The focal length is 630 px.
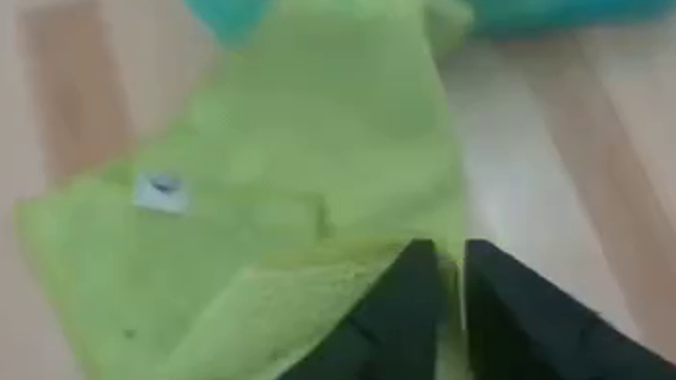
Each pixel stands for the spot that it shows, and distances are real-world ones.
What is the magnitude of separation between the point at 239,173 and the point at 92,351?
0.298 ft

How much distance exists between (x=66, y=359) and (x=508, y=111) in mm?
217

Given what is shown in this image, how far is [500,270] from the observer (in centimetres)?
9.1

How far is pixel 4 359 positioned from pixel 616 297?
9.95 inches

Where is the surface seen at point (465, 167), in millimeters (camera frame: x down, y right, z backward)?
(-10, 59, -283)

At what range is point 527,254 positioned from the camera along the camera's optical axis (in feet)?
0.889

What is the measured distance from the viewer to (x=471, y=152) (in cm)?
28.5

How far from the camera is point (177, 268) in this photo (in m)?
0.267

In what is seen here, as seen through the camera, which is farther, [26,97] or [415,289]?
[26,97]

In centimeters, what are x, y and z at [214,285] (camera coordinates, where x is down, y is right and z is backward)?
(3.9, -4.9, -26.3)

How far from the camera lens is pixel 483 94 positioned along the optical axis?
29.4 centimetres

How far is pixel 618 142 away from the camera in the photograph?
286 mm

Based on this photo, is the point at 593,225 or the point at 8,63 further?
the point at 8,63

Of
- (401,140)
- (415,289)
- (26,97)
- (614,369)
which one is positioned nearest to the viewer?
(614,369)

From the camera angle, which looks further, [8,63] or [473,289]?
[8,63]

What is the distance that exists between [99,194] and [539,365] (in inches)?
9.71

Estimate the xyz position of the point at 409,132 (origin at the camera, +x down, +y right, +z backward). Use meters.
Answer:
(-0.024, 0.031, -0.266)

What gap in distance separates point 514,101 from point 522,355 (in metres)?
0.237

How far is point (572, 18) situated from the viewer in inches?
11.65

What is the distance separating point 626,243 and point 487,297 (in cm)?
21.6

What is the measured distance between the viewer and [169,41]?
1.000ft

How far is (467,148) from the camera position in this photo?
0.286 meters

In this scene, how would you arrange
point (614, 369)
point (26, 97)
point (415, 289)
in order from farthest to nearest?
point (26, 97)
point (415, 289)
point (614, 369)
